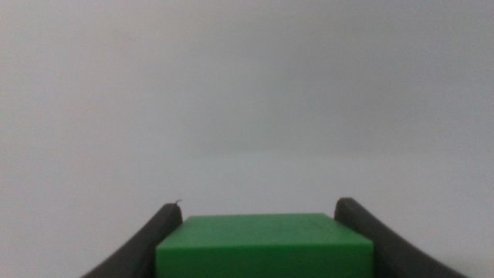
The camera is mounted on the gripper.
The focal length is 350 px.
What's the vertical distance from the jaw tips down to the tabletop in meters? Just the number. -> 0.105
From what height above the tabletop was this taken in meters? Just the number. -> 0.227
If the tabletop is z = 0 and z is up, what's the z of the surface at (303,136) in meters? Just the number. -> 0.000
